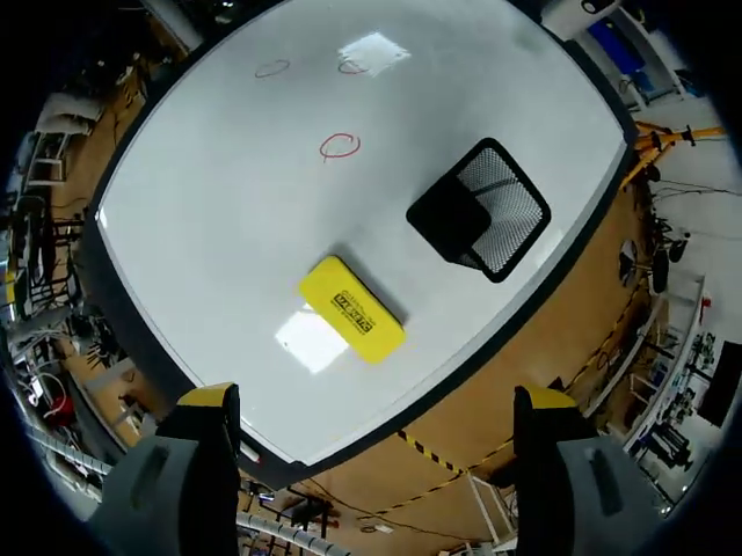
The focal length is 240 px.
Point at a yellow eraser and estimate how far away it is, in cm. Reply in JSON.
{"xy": [331, 289], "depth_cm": 22.2}
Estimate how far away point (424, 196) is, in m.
0.233
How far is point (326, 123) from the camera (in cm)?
21.7
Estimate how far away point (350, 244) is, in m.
0.241
